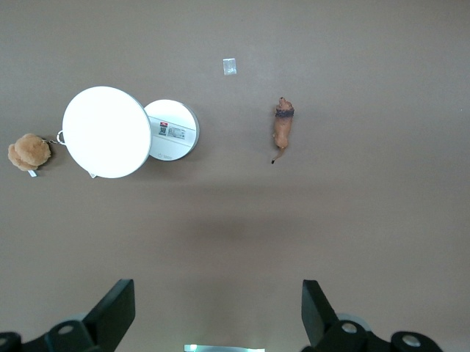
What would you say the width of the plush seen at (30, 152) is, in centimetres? 7.6 centimetres
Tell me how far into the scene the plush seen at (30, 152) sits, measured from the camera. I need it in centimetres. 55.3 centimetres
